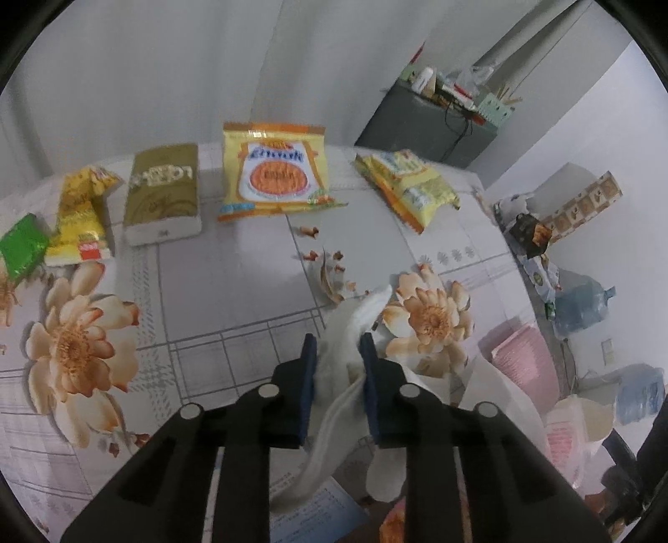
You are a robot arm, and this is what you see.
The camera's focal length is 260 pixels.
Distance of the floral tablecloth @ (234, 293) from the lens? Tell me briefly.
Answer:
15 cm from the camera.
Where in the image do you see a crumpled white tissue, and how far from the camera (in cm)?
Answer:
(355, 322), 11 cm
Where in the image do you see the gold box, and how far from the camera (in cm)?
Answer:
(163, 196), 13 cm
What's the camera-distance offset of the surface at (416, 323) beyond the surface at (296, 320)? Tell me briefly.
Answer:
That's about 3 cm.
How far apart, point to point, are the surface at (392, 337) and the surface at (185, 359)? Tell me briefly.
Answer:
Around 14 cm, point to point.
